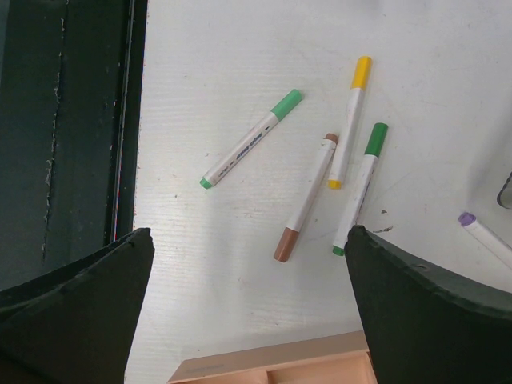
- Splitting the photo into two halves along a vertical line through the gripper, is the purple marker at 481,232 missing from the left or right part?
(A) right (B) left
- (B)
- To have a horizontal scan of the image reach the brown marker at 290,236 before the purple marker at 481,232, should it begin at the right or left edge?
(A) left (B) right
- (A)
